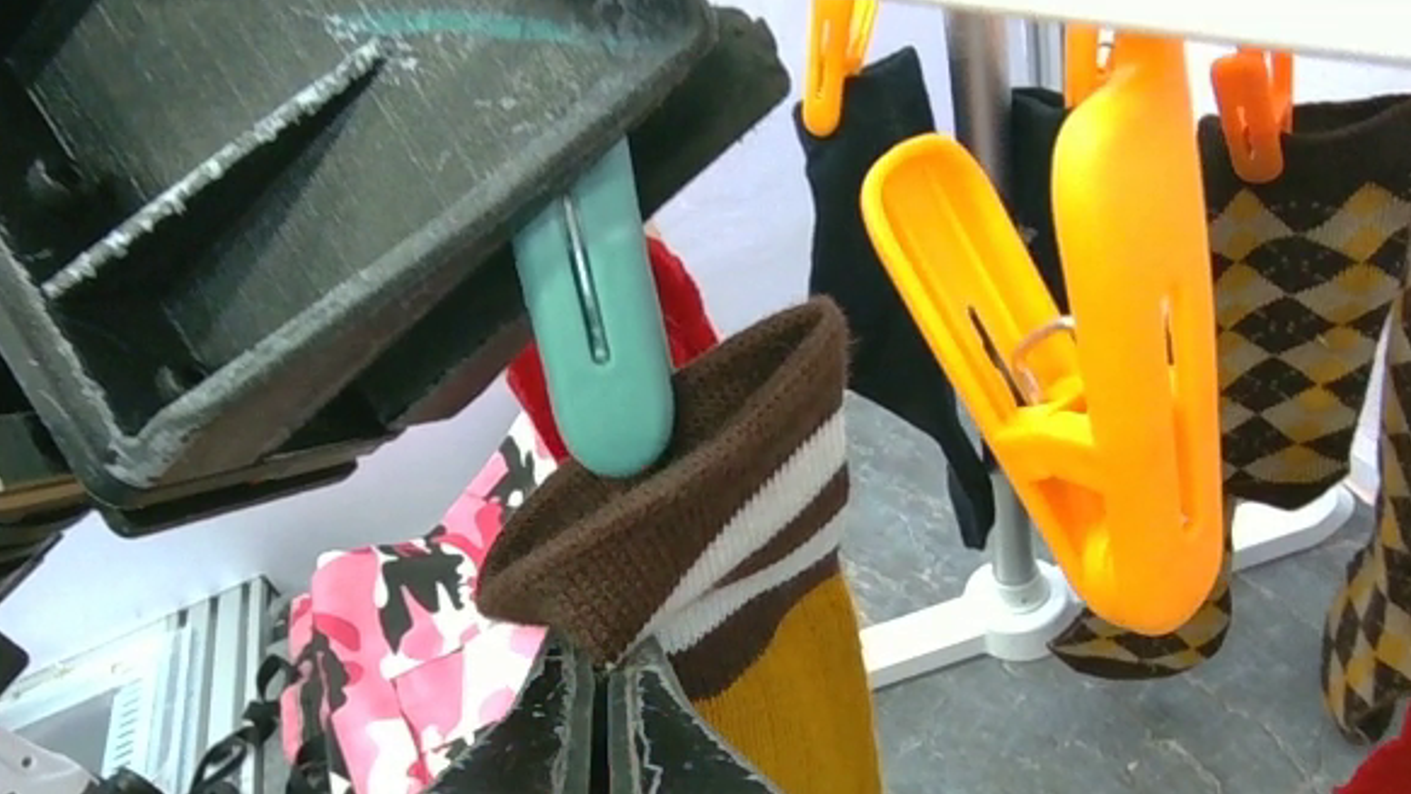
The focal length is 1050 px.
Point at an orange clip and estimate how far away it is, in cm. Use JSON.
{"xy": [1259, 153], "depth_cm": 32.7}
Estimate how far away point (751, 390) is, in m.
0.128
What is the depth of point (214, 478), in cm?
13.9
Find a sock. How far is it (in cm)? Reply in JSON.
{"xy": [889, 98], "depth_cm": 37.3}
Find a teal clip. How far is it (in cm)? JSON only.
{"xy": [582, 257], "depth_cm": 11.7}
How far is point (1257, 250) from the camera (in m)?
0.352
